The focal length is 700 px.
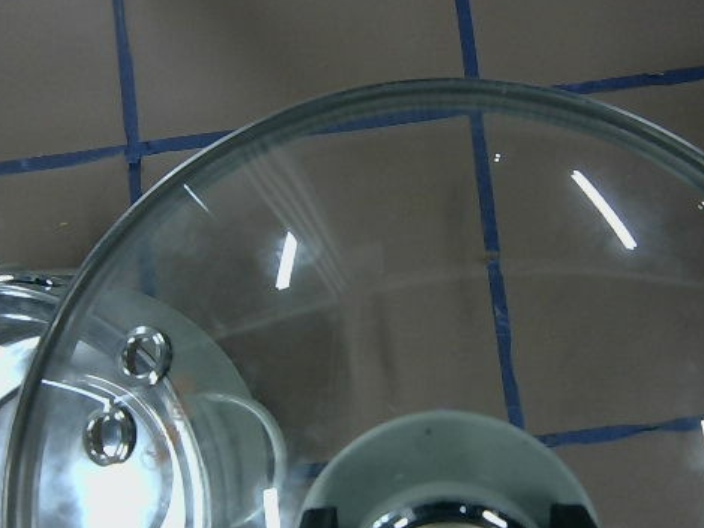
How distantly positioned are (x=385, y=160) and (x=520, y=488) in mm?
316

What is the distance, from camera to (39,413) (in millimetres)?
199

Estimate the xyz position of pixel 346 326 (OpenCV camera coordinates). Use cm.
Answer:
(-0.3, 4.2, 46.0)

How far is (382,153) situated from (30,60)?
0.268 metres

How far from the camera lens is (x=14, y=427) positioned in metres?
0.197

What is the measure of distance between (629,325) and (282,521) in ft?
0.959

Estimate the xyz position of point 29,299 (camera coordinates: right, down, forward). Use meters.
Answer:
(-0.167, 0.019, 0.370)

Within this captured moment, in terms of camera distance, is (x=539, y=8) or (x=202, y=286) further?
(x=539, y=8)

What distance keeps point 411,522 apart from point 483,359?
13.70 inches

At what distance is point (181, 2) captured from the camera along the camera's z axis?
0.507 m

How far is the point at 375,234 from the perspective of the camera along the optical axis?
44.5 cm

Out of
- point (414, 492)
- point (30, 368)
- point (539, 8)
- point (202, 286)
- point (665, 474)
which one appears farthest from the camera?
point (539, 8)

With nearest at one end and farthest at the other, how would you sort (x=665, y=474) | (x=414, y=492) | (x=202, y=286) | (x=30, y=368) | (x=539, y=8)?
(x=414, y=492), (x=30, y=368), (x=202, y=286), (x=665, y=474), (x=539, y=8)

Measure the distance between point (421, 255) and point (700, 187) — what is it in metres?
0.274

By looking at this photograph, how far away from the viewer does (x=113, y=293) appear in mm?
204

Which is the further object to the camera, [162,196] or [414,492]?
[162,196]

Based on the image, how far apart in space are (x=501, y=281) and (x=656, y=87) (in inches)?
6.77

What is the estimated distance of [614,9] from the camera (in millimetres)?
480

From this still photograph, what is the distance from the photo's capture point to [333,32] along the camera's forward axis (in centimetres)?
49.6

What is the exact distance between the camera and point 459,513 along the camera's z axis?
0.428 ft

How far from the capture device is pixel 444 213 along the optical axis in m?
0.454

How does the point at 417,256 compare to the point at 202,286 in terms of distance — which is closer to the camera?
the point at 202,286

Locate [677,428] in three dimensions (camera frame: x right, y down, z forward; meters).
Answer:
(0.220, 0.111, 0.454)
